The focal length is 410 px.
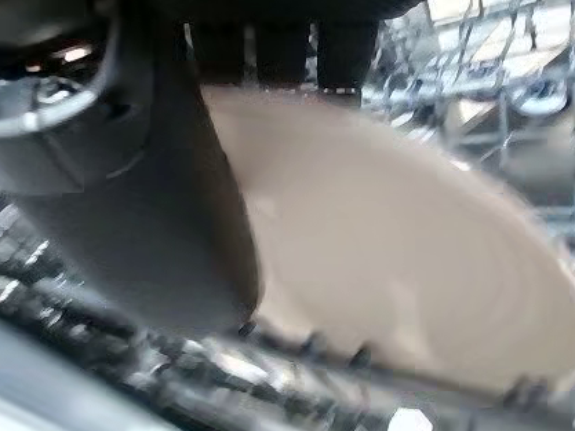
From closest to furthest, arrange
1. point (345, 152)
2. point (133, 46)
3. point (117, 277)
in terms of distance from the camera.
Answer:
point (133, 46), point (117, 277), point (345, 152)

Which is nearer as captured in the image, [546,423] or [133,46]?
[133,46]

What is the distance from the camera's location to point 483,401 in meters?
0.140

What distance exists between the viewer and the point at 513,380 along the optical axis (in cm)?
13.1

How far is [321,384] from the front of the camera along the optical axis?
176mm

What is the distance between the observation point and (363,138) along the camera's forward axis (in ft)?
0.345

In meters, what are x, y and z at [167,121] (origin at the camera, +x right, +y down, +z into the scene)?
(-0.018, -0.014, 0.059)

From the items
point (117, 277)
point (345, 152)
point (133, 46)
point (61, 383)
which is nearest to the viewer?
point (133, 46)

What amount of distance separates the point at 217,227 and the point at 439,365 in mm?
100

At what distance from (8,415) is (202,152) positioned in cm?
13.6

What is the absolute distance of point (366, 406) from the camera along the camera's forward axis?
0.544 ft

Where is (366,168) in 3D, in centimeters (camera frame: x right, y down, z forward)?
(1.9, -1.2, 10.7)

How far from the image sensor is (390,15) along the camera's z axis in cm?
6.9

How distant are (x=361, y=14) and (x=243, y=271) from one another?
0.061 m

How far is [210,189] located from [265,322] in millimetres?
104

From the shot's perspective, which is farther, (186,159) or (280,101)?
(280,101)

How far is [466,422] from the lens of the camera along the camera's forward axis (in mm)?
147

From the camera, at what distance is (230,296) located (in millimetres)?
99

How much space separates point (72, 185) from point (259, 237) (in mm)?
78

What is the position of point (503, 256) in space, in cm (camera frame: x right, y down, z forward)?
(5.3, 1.0, 11.3)

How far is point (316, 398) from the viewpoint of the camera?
187 millimetres

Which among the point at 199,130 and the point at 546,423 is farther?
the point at 546,423

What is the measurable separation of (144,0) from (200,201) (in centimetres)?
3.4
